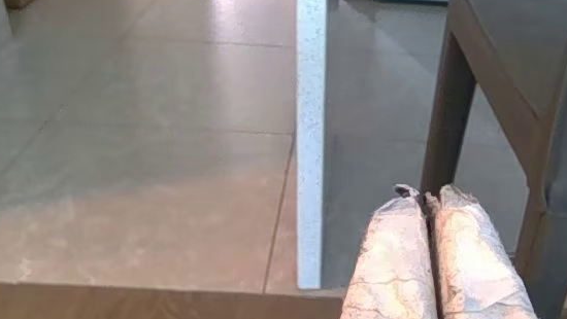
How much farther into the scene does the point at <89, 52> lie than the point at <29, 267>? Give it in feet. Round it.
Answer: The front-to-back separation from the point at <29, 267> back to the point at <89, 52> is 3 feet.
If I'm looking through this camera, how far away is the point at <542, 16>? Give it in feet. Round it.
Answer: The depth of the point at <542, 16> is 2 feet.
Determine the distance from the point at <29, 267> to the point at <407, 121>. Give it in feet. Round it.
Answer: Measured in 3D, the distance from the point at <29, 267> to the point at <407, 121> is 3 feet.
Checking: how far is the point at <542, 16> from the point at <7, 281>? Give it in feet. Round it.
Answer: From the point at <542, 16> to the point at <7, 281> it is 3 feet.
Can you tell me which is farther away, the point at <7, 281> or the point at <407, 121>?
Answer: In terms of distance to the camera, between the point at <7, 281> and the point at <407, 121> the larger belongs to the point at <407, 121>.
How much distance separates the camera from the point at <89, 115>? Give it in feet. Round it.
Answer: The depth of the point at <89, 115> is 6 feet.
